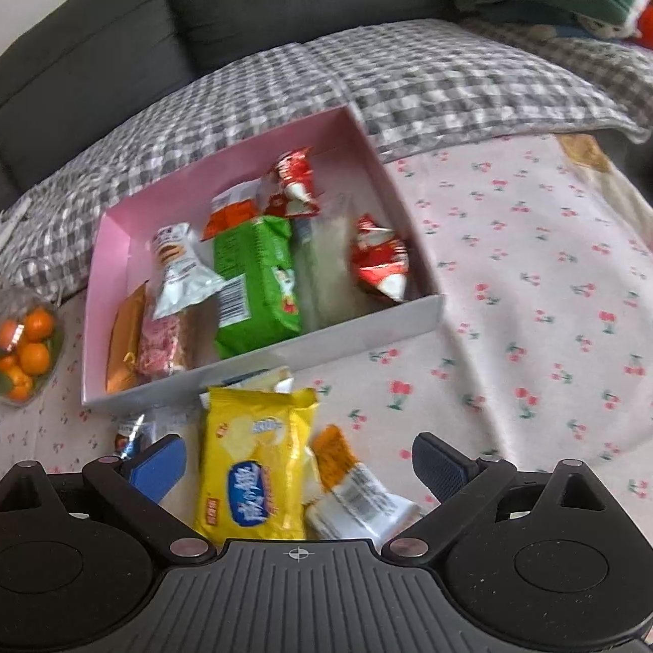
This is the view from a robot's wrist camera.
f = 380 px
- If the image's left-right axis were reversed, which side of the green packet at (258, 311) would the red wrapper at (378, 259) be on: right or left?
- Left
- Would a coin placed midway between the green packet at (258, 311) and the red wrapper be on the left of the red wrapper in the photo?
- Yes
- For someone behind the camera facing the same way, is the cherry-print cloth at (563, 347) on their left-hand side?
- No
